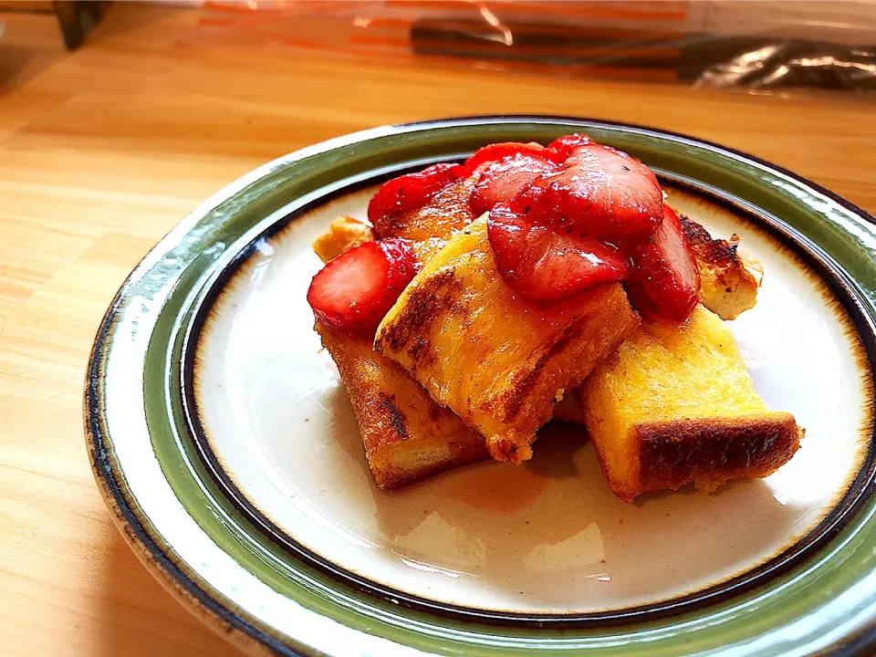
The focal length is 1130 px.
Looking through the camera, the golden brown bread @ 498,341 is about 11.1 inches away.
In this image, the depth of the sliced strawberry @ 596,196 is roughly 11.3 inches.
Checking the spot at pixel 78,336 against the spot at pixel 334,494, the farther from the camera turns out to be the spot at pixel 78,336.
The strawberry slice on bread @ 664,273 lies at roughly 11.5 inches from the camera.
